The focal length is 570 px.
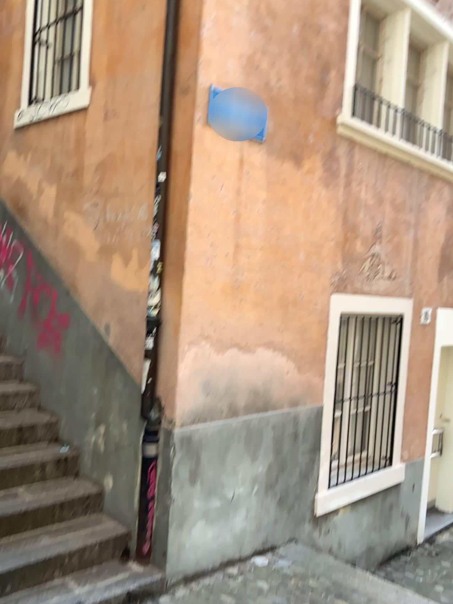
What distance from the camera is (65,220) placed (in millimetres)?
4222

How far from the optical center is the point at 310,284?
419 centimetres

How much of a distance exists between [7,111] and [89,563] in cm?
368

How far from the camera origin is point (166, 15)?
346cm

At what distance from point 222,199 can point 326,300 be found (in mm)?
1295

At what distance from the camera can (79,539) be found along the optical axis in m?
3.26

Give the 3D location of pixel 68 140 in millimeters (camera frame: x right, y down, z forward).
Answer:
(-1168, -1193, 4235)

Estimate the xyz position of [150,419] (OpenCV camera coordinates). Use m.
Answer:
(-0.46, 0.72, 3.46)

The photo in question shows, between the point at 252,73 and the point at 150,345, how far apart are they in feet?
6.06

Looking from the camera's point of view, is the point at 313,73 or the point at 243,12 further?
the point at 313,73

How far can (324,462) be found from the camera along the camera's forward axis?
447 cm

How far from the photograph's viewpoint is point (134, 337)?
3.60 metres

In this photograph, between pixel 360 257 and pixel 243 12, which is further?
pixel 360 257

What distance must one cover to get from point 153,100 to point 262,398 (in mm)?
2100

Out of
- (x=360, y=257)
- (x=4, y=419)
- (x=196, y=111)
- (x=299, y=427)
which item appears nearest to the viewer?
(x=196, y=111)

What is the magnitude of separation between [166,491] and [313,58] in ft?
10.2

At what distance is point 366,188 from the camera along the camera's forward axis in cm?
466

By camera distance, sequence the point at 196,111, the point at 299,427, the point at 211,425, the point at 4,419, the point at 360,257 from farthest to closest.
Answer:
the point at 360,257 → the point at 299,427 → the point at 4,419 → the point at 211,425 → the point at 196,111

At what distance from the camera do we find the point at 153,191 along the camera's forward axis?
3.55 meters

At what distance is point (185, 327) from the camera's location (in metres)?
3.39

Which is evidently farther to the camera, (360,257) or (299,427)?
(360,257)

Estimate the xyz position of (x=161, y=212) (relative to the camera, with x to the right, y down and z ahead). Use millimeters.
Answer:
(-397, -547, 3483)

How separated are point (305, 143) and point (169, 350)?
71.3 inches
